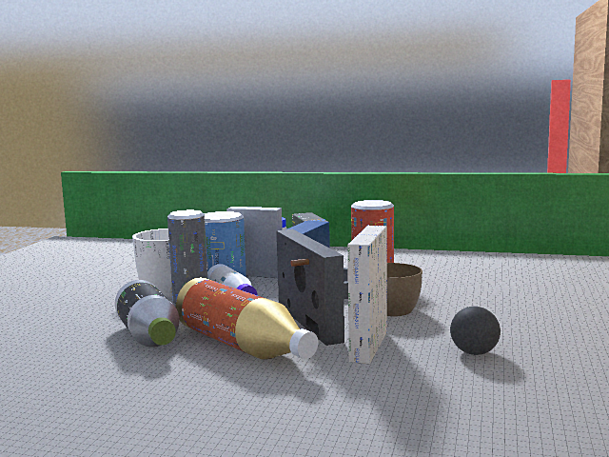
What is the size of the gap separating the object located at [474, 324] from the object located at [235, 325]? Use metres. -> 0.158 meters
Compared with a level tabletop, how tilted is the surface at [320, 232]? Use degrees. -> 89 deg
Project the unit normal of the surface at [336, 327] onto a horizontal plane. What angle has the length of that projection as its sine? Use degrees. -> 90 deg
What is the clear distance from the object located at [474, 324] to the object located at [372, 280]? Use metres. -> 0.081 meters
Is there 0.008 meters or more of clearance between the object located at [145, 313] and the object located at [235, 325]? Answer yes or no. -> no
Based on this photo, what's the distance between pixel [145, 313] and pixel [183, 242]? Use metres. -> 0.179 meters
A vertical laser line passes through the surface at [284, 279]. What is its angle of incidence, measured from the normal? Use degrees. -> 89 deg
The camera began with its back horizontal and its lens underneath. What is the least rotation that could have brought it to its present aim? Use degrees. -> 78 deg
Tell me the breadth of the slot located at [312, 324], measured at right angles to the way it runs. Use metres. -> 0.014 meters
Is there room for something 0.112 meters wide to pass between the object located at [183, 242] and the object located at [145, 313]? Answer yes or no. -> no
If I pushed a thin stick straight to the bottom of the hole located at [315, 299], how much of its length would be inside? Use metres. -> 0.004 meters
